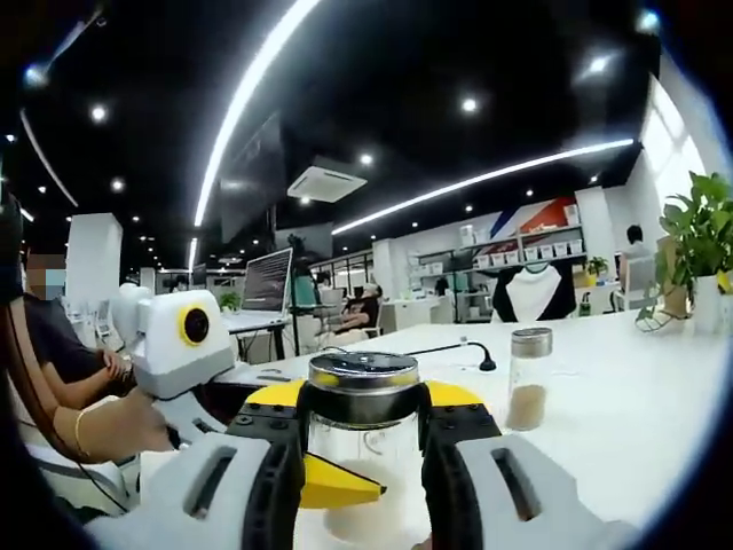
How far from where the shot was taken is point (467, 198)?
4.79m

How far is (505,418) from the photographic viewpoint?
237 millimetres

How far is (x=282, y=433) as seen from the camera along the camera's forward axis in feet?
0.20

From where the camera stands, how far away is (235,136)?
86.32 inches

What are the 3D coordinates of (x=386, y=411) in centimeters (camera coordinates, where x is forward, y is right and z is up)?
(8.7, 0.9, -5.6)

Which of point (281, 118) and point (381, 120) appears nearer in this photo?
point (281, 118)

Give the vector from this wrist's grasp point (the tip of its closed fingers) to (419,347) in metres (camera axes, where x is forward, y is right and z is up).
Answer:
(0.601, 0.164, -0.176)

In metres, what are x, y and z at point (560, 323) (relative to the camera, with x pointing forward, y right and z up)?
(0.661, 0.725, -0.181)

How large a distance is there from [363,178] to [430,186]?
1472 millimetres

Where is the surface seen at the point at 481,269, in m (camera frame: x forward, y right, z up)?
(4.806, 2.537, 0.108)

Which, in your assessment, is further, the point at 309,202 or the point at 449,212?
the point at 449,212

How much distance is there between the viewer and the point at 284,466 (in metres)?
0.05

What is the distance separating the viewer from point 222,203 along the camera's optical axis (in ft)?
3.32

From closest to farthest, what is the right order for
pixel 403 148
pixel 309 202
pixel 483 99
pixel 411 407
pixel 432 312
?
pixel 411 407 → pixel 483 99 → pixel 403 148 → pixel 432 312 → pixel 309 202

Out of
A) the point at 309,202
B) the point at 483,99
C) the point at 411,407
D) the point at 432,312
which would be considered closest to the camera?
the point at 411,407

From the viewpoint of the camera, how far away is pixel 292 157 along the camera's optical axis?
2.87 meters

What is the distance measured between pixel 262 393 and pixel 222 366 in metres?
0.09

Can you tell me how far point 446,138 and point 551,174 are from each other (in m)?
2.65

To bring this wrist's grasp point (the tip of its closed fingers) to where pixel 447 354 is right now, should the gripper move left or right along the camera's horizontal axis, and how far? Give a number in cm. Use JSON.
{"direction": "right", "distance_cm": 21.3}

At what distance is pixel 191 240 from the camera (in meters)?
4.86

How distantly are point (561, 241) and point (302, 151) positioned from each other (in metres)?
4.68

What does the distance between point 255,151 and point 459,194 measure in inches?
186.34

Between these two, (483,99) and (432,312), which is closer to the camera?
(483,99)

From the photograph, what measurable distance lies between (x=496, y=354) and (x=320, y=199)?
3692 mm

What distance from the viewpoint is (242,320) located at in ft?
2.49

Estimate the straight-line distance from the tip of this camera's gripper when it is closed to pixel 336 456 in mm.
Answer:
182

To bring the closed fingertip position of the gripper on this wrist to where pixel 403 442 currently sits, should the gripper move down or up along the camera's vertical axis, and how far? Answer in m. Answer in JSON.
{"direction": "down", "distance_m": 0.147}
